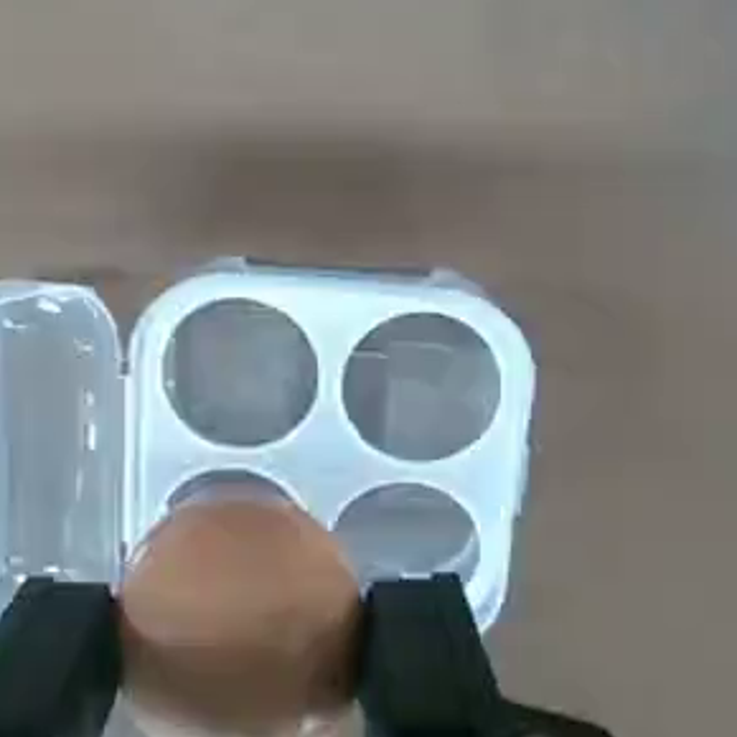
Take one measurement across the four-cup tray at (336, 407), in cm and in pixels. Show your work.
Real size ≈ 10.5 cm
Edges: (126, 393), (527, 462)
Apparent size = √((527 − 126)² + (462 − 393)²) = 407 px
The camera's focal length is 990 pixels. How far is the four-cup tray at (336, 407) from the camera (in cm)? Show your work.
Distance from the camera = focal length × real size ÷ apparent size = 990 × 10.5 ÷ 407 = 25.5 cm
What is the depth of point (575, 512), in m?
0.29
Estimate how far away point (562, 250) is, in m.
0.27
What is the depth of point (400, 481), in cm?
25.8
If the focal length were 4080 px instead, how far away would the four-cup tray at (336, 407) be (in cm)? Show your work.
Distance from the camera = focal length × real size ÷ apparent size = 4080 × 10.5 ÷ 407 = 105.3 cm
